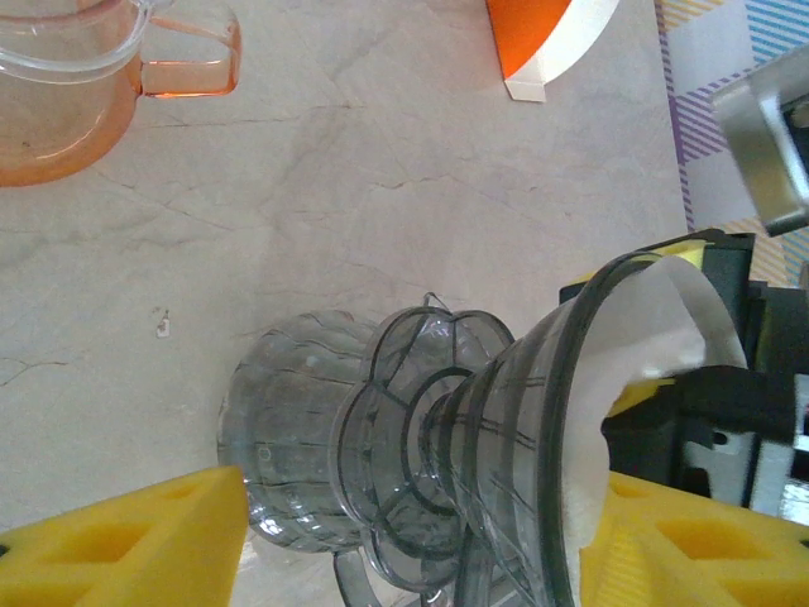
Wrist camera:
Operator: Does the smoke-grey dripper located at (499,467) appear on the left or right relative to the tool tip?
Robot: right
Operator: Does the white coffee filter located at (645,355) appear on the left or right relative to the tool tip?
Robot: right
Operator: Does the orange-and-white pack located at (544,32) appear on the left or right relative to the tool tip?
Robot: right
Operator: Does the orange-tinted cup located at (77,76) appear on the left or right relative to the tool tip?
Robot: left
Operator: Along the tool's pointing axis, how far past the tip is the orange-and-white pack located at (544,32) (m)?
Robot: roughly 0.329 m
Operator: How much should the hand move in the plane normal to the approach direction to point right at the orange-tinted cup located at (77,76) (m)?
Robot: left by 0.078 m, then up by 0.070 m
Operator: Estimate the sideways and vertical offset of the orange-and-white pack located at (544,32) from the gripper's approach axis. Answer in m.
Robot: right by 0.104 m, then up by 0.093 m
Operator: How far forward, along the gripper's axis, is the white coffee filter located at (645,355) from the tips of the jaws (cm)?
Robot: roughly 1.9 cm
